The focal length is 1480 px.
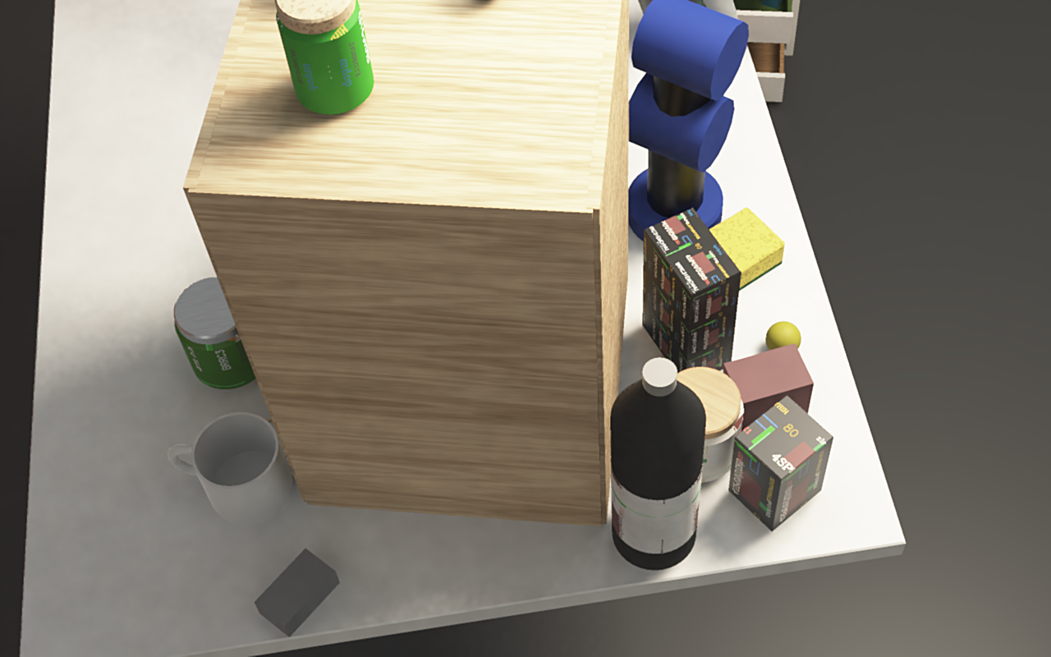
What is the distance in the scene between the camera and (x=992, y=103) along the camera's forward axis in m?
3.093

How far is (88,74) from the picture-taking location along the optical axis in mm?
1972

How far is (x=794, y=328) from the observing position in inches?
64.53

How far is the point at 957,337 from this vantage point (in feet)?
9.103

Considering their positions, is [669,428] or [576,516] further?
[576,516]

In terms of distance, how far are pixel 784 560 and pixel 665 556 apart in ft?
0.417

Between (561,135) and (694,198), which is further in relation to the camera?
(694,198)

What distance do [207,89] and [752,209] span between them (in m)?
0.728

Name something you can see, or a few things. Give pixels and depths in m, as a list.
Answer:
- bottle (656, 467): 1.346 m
- jar (211, 336): 1.593 m

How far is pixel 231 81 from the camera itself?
4.001 ft

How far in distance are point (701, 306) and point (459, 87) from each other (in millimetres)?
438

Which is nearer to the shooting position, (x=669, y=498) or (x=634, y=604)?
(x=669, y=498)

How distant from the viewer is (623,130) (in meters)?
1.417

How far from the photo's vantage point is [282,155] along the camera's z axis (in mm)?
1171

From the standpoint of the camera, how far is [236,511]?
61.29 inches

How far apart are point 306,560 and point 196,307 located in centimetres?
30.7

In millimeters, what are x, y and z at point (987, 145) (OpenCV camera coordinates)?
(943, -373, 3030)

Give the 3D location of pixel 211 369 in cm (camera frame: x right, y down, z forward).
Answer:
(-34.7, 4.6, 164.0)
